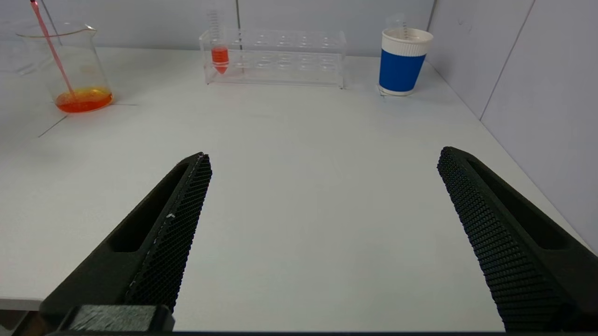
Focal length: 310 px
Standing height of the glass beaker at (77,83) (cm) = 10.3
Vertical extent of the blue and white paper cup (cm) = 9.1
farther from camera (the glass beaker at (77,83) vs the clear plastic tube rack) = clear plastic tube rack
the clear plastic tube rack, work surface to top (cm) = 3.2
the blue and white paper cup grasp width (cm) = 6.3
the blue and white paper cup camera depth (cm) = 46.1
